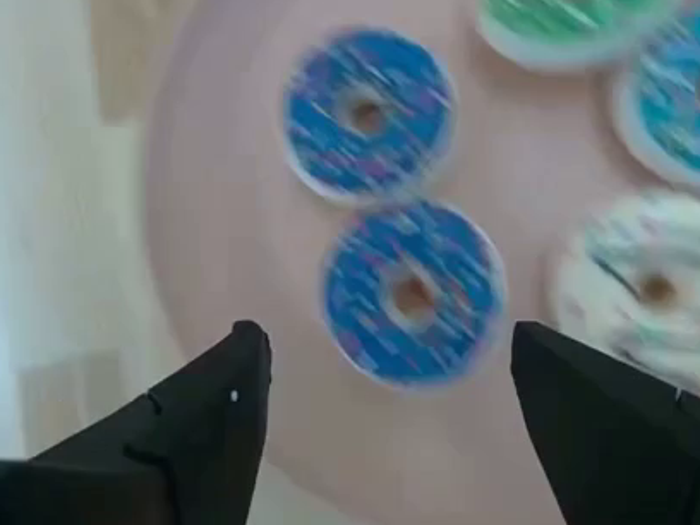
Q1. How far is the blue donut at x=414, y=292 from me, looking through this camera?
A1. about 14.7 centimetres

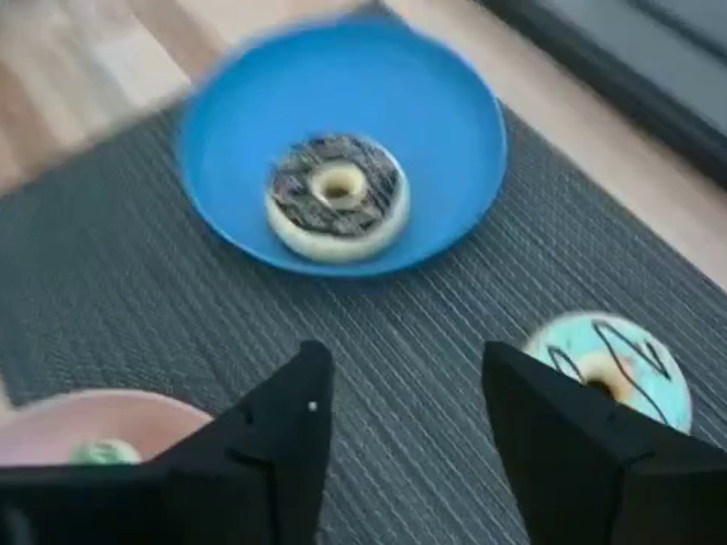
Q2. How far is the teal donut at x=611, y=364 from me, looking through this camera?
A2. about 24.0 centimetres

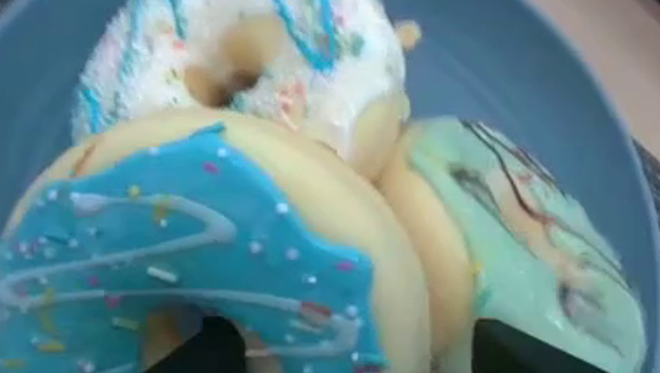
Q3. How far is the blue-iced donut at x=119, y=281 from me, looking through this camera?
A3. about 9.4 centimetres

